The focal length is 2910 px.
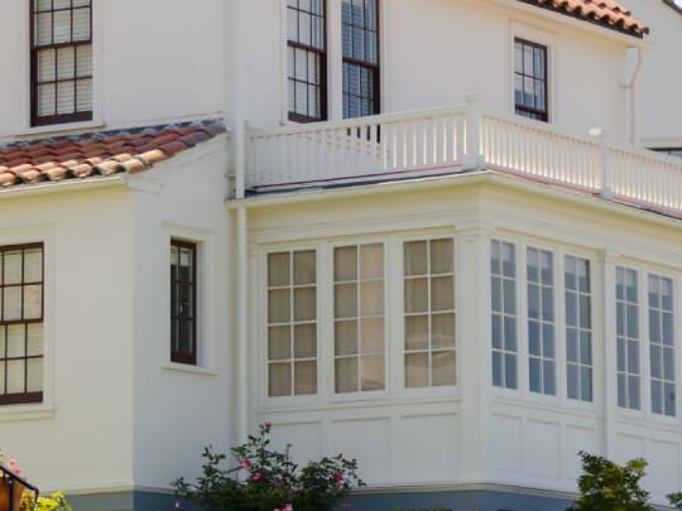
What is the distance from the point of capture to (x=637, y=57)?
3906cm

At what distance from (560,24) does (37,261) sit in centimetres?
963

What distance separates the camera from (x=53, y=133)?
33.2 m

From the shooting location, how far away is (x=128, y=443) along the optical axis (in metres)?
29.8

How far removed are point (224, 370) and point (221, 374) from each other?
0.06m

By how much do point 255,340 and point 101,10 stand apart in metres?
4.44

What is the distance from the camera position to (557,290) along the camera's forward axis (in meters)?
31.2

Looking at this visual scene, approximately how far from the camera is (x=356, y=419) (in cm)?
3070

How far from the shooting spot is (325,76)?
33558 mm

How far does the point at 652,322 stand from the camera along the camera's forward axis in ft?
108

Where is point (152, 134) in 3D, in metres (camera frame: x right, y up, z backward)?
(-2.05, 1.32, -31.72)

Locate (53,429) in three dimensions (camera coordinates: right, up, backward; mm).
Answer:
(-2977, -1805, -30307)

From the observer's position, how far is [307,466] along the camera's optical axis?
30.5 m

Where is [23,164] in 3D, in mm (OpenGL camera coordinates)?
(-3392, 972, -31160)

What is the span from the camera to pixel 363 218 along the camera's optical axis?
30752mm

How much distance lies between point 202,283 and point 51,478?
2.66 m

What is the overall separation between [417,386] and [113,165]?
3912 mm

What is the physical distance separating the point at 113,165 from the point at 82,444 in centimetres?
289
